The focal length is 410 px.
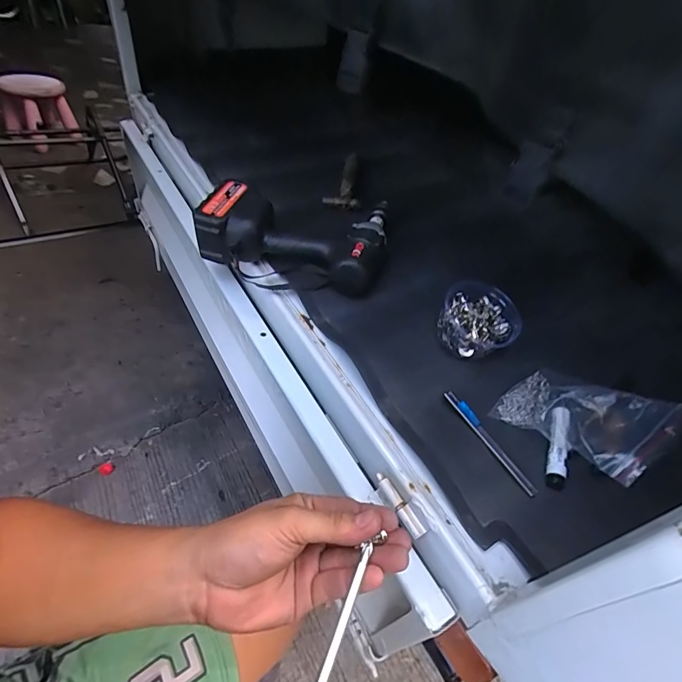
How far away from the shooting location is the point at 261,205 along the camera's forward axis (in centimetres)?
56.0

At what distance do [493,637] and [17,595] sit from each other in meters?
0.366

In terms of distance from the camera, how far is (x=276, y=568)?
0.265 m

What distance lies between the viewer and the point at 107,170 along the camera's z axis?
2.071 metres

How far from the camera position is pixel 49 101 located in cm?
217.8

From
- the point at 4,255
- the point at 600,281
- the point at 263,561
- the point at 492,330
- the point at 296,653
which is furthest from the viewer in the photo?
the point at 4,255

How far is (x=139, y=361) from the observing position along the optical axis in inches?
50.00

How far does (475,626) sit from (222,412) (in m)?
1.037

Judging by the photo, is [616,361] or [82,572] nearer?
[82,572]

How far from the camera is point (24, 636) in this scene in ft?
0.935

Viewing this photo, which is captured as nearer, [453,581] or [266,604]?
[266,604]

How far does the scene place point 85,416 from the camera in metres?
1.152

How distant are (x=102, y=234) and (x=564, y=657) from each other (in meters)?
1.866

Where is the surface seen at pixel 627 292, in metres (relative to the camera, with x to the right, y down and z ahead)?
(0.434, -0.074, 0.630)

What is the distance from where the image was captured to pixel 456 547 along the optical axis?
1.196 ft

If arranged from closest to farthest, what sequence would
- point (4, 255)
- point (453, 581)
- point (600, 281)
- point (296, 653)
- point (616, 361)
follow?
point (453, 581) < point (616, 361) < point (600, 281) < point (296, 653) < point (4, 255)

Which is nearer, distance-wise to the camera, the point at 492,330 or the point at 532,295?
the point at 492,330

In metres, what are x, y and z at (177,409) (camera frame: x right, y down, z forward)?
(-0.500, 0.208, 1.229)

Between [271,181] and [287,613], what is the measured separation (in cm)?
72.5

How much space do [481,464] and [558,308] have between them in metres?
0.350

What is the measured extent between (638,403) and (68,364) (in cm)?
138.1

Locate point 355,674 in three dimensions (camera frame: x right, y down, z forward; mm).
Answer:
(32, 728, 885)

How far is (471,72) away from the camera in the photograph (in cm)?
41.0
